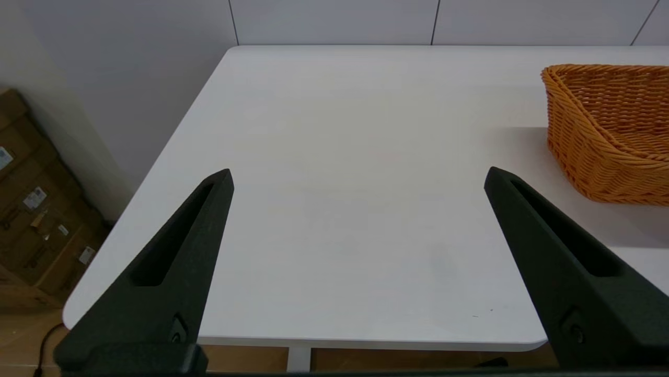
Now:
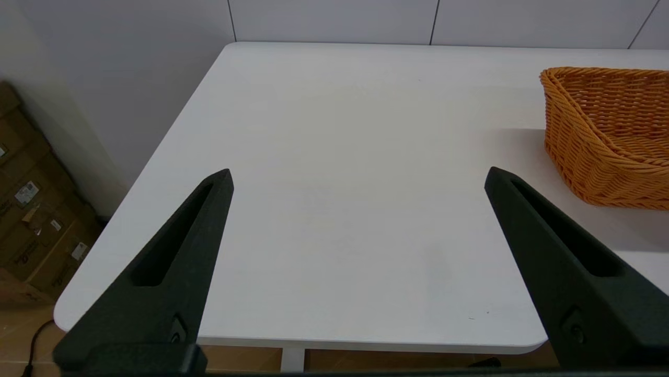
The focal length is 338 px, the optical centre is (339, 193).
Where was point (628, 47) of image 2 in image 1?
[631, 44]
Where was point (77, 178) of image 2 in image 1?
[83, 183]
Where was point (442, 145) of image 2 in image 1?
[444, 145]
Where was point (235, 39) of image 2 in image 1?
[237, 42]
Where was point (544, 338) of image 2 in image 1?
[545, 338]
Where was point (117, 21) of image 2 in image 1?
[121, 28]
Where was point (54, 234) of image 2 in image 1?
[61, 239]
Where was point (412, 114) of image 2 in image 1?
[413, 114]
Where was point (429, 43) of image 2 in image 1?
[431, 43]
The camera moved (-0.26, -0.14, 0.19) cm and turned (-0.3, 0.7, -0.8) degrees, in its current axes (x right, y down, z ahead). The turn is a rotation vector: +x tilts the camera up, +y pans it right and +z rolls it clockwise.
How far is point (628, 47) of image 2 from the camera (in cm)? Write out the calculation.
In image 1: (631, 44)
Lens distortion: small
Without the rotation = (631, 44) rotated by (0.3, -0.7, 0.8) degrees = (627, 47)
Shift in x = 627 - 628 = -1 px, too small to triangulate
Depth by eye: about 69.4 cm
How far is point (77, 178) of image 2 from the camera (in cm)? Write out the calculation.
In image 1: (83, 183)
Lens distortion: small
Without the rotation = (83, 183) rotated by (0.3, -0.7, 0.8) degrees = (77, 177)
Shift in y = 177 - 178 = -1 px, too small to triangulate
Depth by eye: about 90.3 cm
